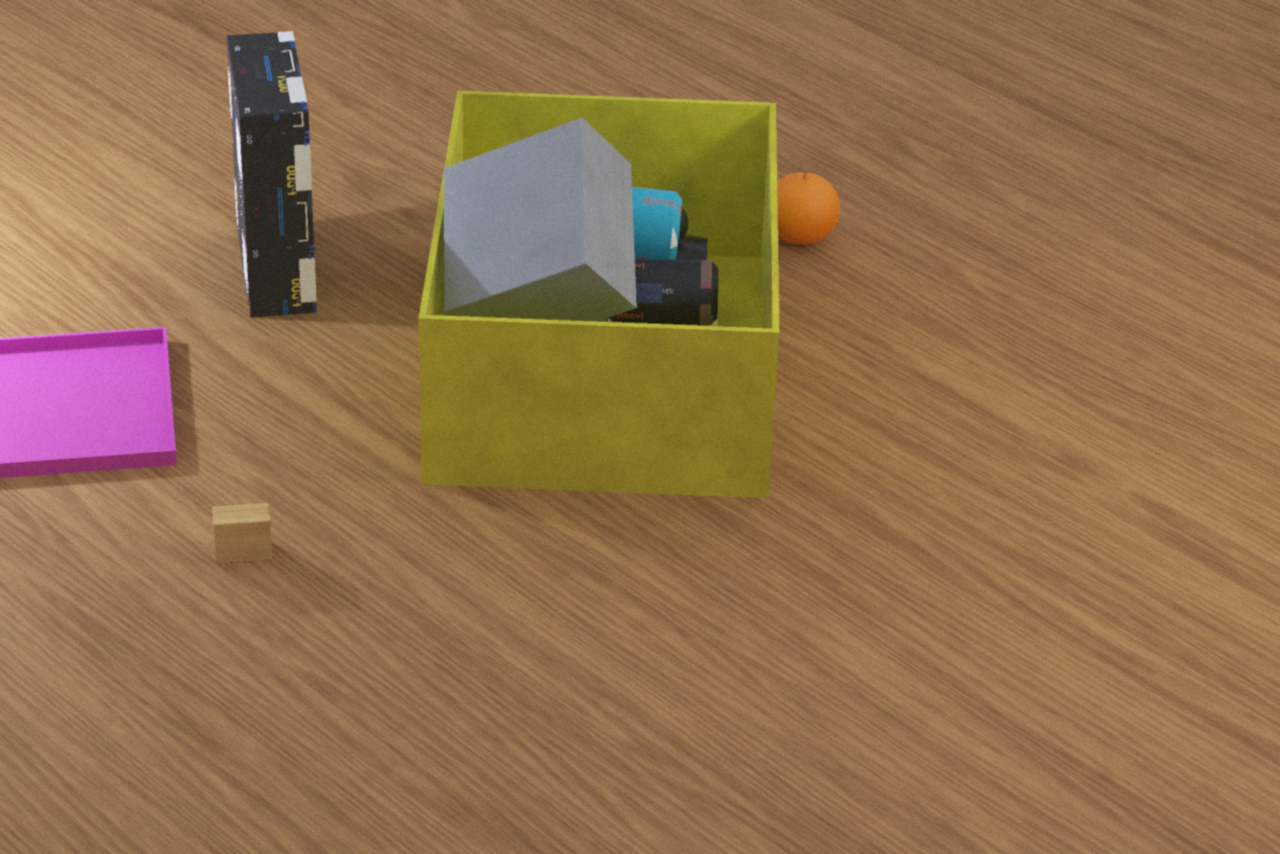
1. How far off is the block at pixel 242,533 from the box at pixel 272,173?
Approximately 40 centimeters.
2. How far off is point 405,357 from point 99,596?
Approximately 43 centimeters.
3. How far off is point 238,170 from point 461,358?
Approximately 40 centimeters.
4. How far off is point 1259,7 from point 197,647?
Approximately 159 centimeters.
